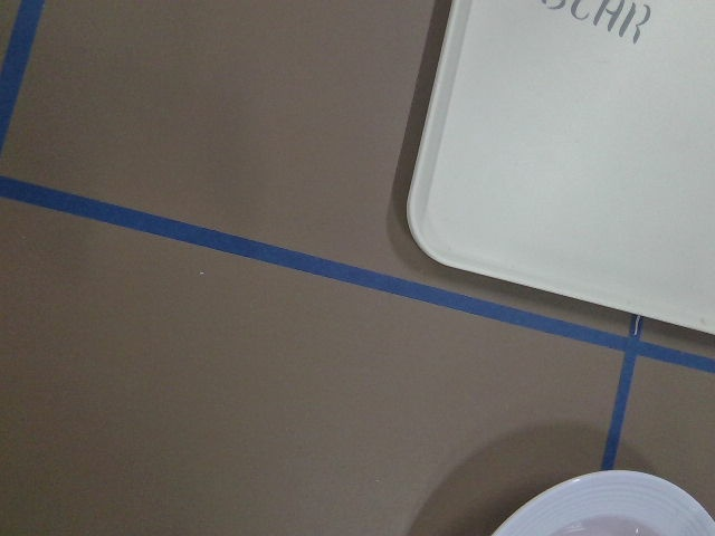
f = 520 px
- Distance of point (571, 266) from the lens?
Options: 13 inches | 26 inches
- 13 inches
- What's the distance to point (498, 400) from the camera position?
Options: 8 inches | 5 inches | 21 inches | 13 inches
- 13 inches
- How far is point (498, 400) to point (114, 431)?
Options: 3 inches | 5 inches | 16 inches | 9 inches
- 9 inches
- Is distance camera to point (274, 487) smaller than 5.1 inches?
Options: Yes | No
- No
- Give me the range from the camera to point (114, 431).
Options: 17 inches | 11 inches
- 11 inches
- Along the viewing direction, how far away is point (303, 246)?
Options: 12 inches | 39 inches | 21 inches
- 12 inches
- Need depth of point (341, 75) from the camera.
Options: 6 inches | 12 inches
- 12 inches
